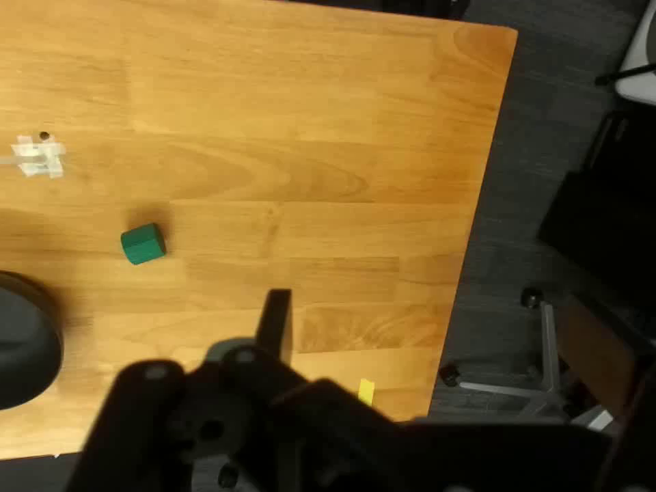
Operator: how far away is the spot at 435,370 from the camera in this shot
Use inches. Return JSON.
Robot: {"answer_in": 30.6}
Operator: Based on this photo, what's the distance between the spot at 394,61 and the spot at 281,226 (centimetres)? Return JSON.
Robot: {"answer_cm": 23.3}
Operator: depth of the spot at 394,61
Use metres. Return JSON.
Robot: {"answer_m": 0.565}
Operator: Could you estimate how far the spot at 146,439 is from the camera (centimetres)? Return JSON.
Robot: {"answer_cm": 8.8}
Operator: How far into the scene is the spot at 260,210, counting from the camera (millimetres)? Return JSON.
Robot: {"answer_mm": 605}
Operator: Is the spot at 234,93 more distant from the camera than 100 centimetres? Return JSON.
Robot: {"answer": false}
